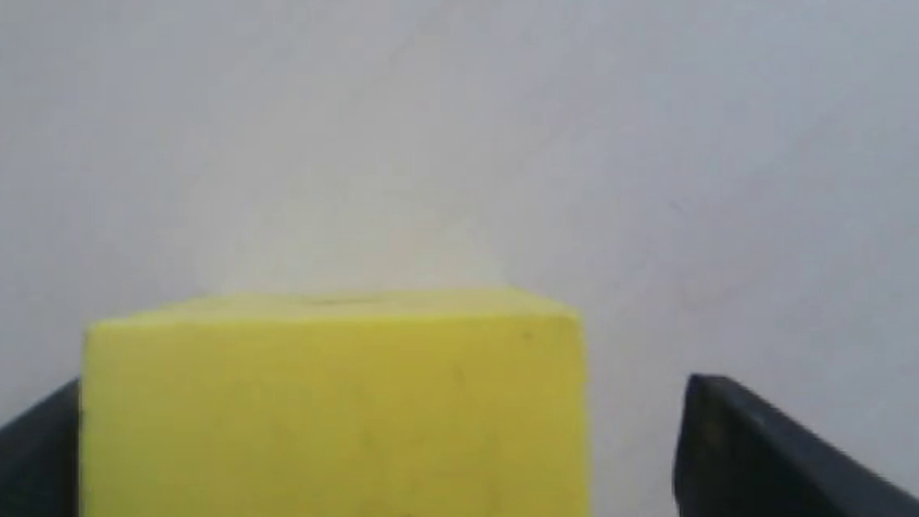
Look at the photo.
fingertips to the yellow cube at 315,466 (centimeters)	3.1
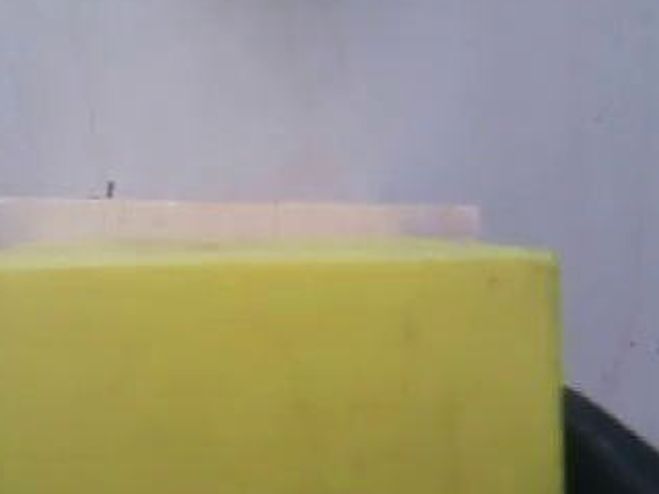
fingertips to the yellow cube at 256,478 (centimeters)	2.0
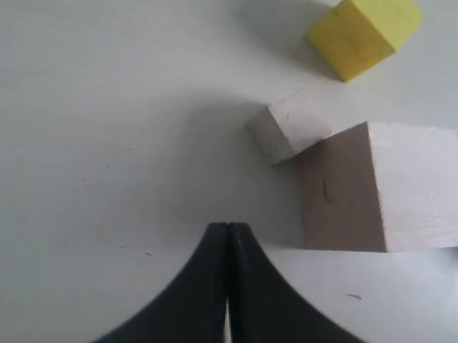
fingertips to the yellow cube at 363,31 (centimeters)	23.4
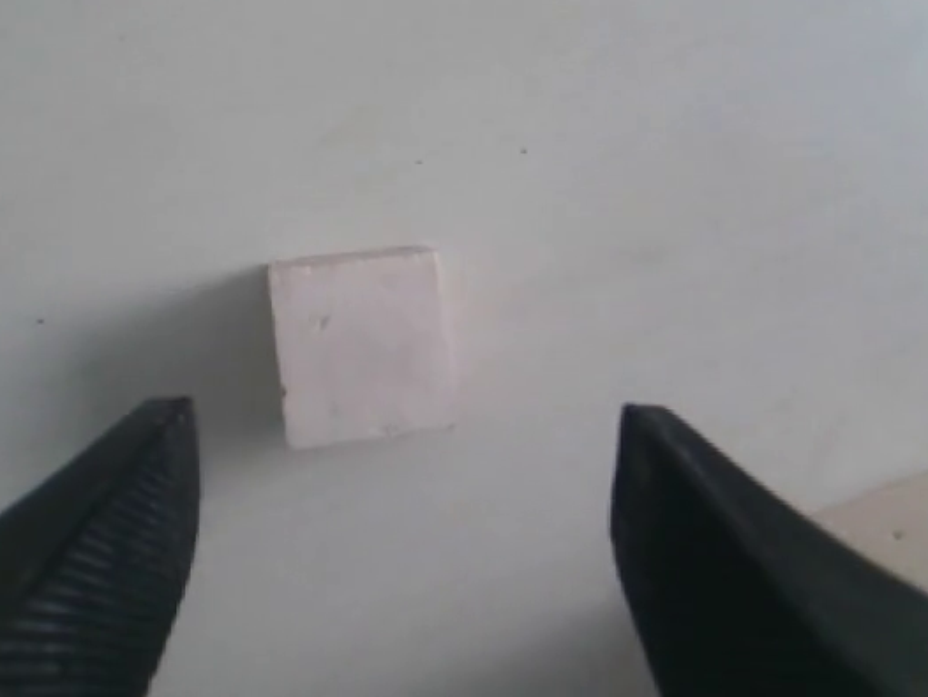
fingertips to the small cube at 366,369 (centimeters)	7.4
